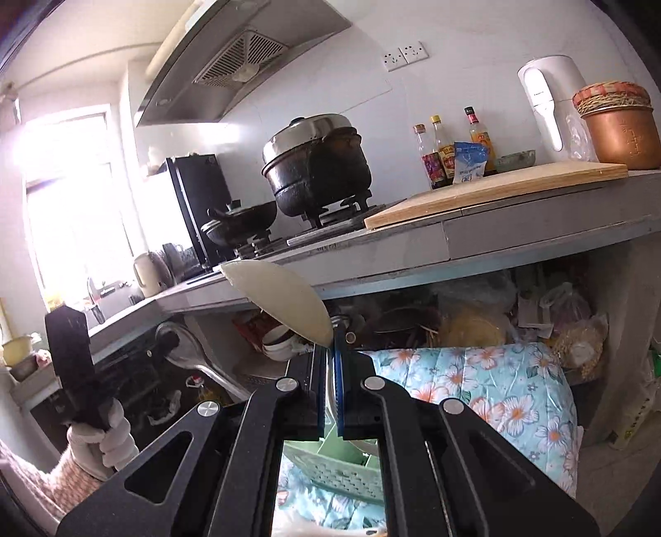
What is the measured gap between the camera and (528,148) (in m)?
0.56

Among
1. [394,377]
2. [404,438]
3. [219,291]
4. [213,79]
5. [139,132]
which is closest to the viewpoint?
[404,438]

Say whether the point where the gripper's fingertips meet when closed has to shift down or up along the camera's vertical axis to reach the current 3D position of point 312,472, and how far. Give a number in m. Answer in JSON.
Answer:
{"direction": "down", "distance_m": 0.207}

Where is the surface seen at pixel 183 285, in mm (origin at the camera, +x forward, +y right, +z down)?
(932, -598, 52)

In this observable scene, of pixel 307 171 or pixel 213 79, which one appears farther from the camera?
pixel 213 79

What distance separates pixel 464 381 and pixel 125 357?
0.45 m

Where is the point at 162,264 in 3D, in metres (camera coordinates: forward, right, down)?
(1.288, -0.985, -0.048)

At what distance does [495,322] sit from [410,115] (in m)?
0.71

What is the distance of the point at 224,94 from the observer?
931mm

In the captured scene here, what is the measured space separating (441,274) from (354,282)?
0.483 feet

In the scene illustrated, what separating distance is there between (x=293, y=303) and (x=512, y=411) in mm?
355

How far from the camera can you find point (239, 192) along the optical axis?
48.95 inches

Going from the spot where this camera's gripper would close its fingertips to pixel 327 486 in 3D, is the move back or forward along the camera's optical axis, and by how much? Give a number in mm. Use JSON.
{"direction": "forward", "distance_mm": 121}

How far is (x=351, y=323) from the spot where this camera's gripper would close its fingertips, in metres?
0.74

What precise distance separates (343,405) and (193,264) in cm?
127.3

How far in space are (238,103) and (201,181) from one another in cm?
45.1

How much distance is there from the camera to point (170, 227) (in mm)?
1268

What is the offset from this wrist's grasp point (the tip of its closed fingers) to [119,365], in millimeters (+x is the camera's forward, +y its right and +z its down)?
(39, -198, 51)

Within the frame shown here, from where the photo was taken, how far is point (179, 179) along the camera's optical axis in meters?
1.01

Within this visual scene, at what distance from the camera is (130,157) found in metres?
1.22

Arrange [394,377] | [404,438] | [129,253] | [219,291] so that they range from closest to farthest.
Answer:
1. [404,438]
2. [394,377]
3. [219,291]
4. [129,253]

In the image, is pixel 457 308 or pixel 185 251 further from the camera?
pixel 185 251

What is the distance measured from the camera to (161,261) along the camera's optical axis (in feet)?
4.20

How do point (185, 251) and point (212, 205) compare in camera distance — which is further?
point (185, 251)

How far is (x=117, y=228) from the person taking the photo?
4.133ft

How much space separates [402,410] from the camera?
64mm

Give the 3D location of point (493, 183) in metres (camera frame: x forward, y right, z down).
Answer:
(0.303, 0.246, -0.132)
